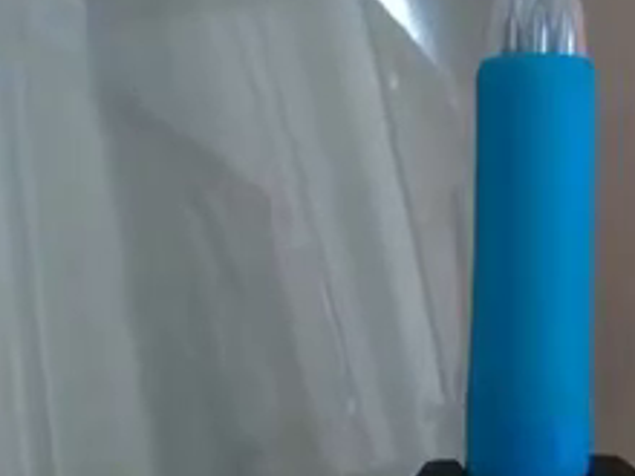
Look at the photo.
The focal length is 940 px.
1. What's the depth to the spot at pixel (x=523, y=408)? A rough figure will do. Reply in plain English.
Along the camera's viewing axis, the spot at pixel (x=523, y=408) is 94 millimeters out.
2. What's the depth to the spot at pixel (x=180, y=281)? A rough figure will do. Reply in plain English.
Along the camera's viewing axis, the spot at pixel (x=180, y=281) is 141 millimeters out.
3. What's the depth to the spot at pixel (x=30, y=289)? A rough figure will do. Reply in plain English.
Along the camera's viewing axis, the spot at pixel (x=30, y=289) is 145 millimeters out.
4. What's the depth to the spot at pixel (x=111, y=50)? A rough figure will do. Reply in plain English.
Along the camera's viewing axis, the spot at pixel (x=111, y=50) is 151 millimeters out.
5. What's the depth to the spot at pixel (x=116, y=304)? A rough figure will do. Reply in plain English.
Along the camera's viewing axis, the spot at pixel (x=116, y=304) is 142 millimeters out.
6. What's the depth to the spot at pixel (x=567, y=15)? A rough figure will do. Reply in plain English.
Along the camera's viewing axis, the spot at pixel (x=567, y=15) is 101 millimeters out.
